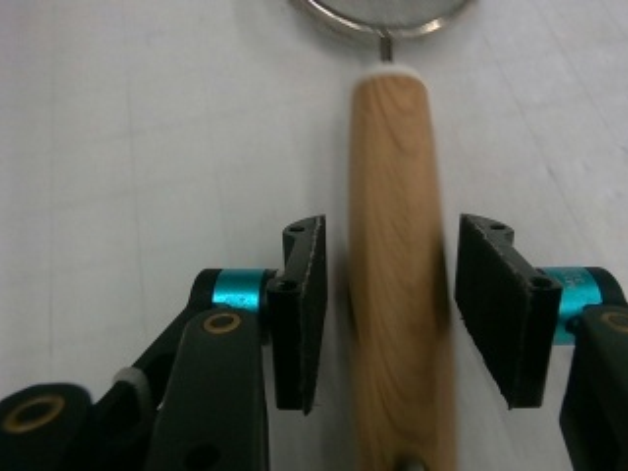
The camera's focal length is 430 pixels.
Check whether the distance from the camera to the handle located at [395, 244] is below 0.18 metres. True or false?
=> true
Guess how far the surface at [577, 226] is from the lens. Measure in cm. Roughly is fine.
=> roughly 11 centimetres
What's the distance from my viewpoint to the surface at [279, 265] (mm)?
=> roughly 116 millimetres
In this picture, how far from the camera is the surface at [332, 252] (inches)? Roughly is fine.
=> roughly 4 inches
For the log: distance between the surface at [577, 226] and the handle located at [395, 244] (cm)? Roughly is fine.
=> roughly 6 centimetres
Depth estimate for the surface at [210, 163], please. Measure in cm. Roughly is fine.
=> roughly 13 centimetres
